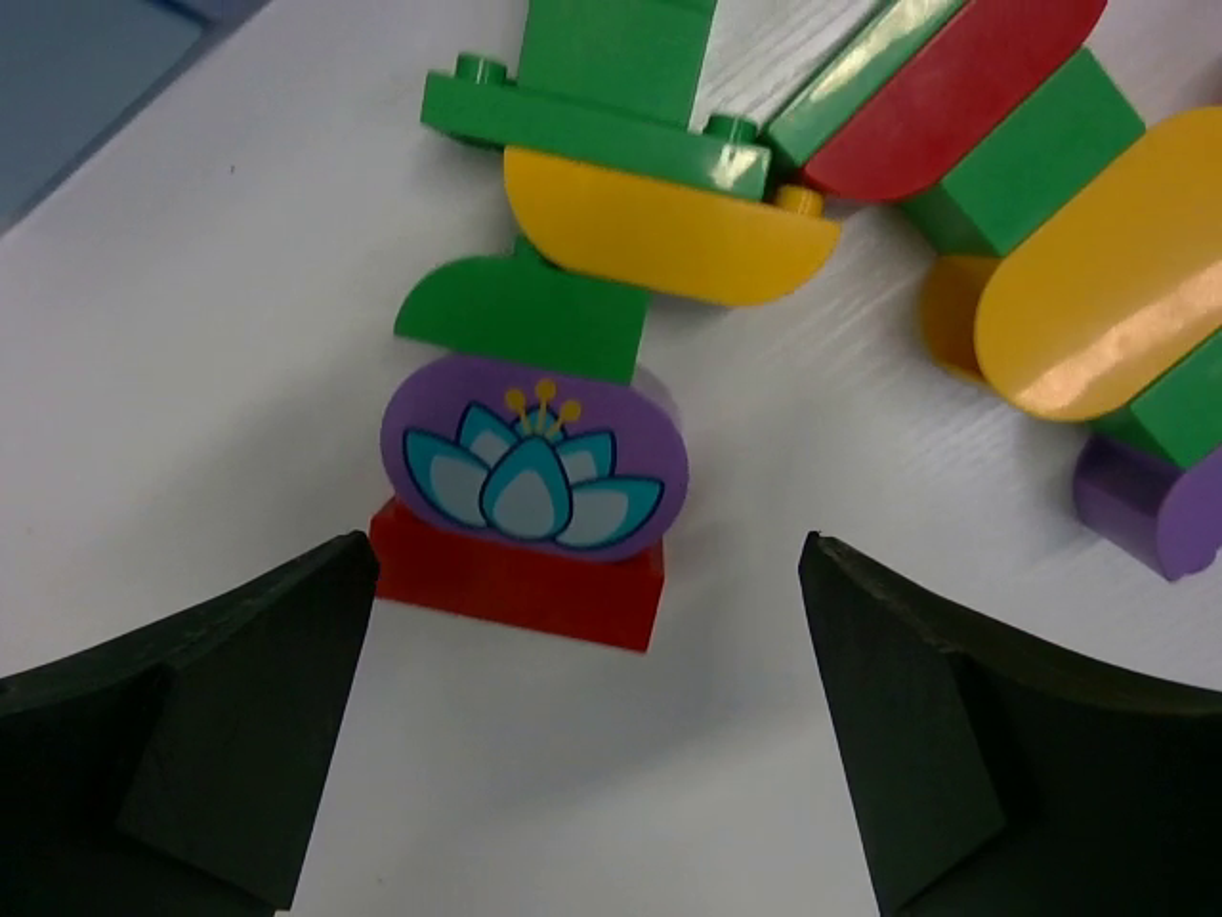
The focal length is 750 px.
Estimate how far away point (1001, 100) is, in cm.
12.8
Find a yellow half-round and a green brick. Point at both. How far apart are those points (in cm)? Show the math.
Yellow half-round: pixel (608, 224), depth ~ 13.7 cm
Green brick: pixel (1075, 123), depth ~ 13.0 cm
Gap across the image ~ 8.3 cm
Depth gap = 13.7 - 13.0 = 0.7 cm
Distance = sqrt(gap across the image**2 + depth gap**2) = sqrt(8.3**2 + 0.7**2) = 8.3 cm
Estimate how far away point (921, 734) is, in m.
0.093
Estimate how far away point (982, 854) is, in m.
0.078
